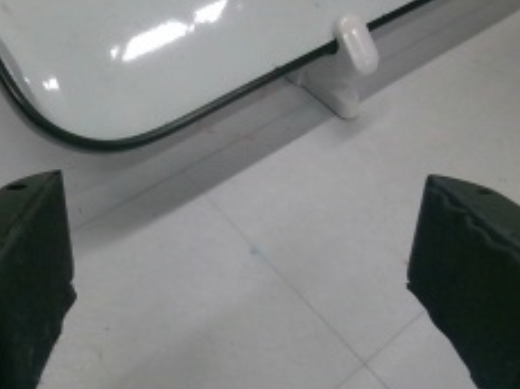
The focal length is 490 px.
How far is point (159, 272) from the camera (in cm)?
15.9
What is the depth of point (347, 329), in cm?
15.2
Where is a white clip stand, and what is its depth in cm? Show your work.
Position in the image: (331, 75)
Edges: (321, 100), (369, 34)
Apparent span = √((369 - 321)² + (100 - 34)²) = 82 px
Physical span ≈ 3.0 cm
Depth = focal length · physical span / apparent span = 490 · 3.0 / 82 = 17.9 cm
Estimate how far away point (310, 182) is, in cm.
18.3
